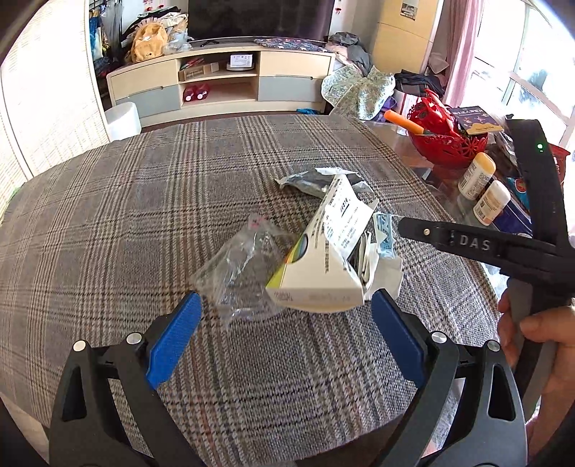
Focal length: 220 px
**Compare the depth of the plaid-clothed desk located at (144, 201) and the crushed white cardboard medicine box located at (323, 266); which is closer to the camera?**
the crushed white cardboard medicine box

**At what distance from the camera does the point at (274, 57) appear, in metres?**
1.018 metres

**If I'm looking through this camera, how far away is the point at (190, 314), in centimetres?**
9.6 centimetres

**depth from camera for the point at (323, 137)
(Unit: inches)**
15.2 inches

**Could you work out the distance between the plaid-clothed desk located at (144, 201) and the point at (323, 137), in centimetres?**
32.3 centimetres

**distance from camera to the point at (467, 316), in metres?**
0.192 metres

